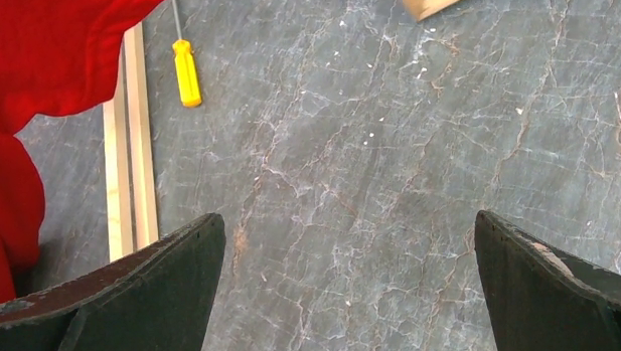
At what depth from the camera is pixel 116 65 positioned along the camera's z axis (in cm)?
33.3

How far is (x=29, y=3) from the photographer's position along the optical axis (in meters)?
0.263

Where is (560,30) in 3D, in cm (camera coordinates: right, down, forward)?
(16.5, -9.6, 27.0)

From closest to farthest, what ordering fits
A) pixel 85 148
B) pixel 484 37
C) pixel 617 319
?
pixel 617 319, pixel 484 37, pixel 85 148

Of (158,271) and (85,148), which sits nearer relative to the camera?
(158,271)

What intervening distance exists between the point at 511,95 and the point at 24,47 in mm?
311

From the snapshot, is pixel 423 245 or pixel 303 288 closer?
pixel 423 245

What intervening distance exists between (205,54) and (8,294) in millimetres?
262

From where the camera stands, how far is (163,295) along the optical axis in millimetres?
105

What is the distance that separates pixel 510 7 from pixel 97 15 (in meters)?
0.275

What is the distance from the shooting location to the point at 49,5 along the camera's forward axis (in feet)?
0.882

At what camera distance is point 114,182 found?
37.1 centimetres

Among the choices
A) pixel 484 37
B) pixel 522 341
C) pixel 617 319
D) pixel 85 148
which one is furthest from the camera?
pixel 85 148

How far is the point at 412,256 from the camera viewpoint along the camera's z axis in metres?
0.289

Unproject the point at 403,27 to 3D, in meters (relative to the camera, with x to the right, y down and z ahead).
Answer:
(0.071, -0.113, 0.325)

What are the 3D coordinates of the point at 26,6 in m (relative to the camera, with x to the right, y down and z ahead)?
(-0.162, -0.097, 0.264)

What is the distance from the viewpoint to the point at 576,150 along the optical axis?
0.831 feet

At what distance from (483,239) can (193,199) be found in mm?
297

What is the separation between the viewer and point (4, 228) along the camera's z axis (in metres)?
0.360

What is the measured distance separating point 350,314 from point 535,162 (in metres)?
0.160

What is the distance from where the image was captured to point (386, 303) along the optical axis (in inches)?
11.48

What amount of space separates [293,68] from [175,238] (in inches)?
10.60

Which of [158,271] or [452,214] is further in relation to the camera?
[452,214]
